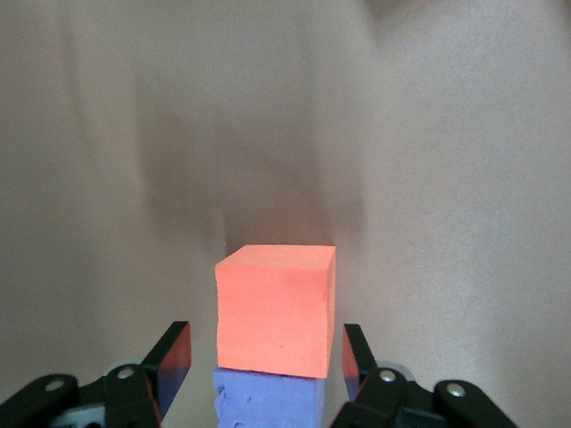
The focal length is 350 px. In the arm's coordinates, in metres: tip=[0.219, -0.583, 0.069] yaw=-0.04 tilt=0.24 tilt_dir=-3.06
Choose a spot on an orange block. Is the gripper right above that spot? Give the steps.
Orange block: pixel (277, 289)
Spot straight below the gripper: (273, 338)
Gap right in the image ≈ 0.002 m
Gap up in the image ≈ 0.025 m
Image right, in the arm's axes = (cos(yaw), sin(yaw)) = (cos(-0.04), sin(-0.04)) = (0.999, -0.040)
Image up, in the arm's axes = (-sin(yaw), cos(yaw)) = (0.040, 0.999)
Move = gap right · image right + gap up · image up = 0.002 · (0.999, -0.040) + 0.025 · (0.040, 0.999) = (0.003, 0.025) m
Goal = tip + move = (0.219, -0.583) + (0.003, 0.025) = (0.222, -0.558) m
Length of the move = √(0.003² + 0.025²) = 0.025 m
Lined up (within 0.02 m)? 0.025 ≥ 0.02, so no
